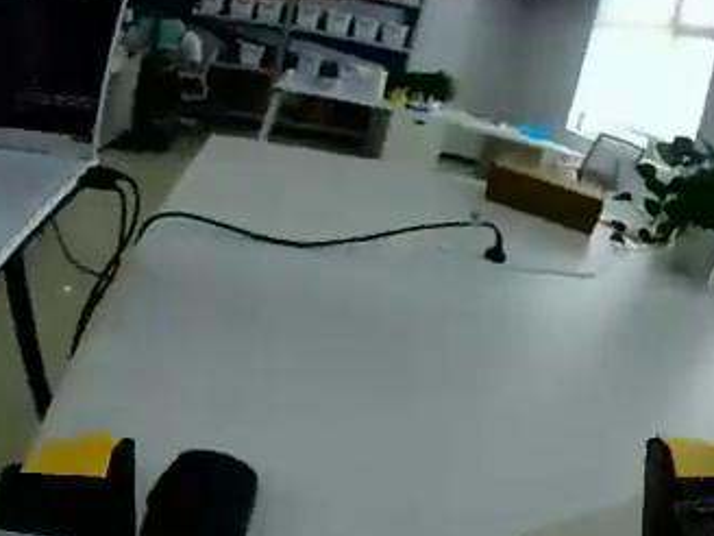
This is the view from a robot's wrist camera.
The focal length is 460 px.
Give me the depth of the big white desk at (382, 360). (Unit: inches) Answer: about 17.6 in
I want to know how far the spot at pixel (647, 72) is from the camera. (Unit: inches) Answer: about 128.9 in
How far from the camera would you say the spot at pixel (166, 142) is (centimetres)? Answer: about 396.3 cm
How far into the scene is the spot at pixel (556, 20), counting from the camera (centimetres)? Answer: about 480.0 cm
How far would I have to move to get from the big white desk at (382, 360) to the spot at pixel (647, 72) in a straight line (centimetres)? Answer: about 423.4 cm
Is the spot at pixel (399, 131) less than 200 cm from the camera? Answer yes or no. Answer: no
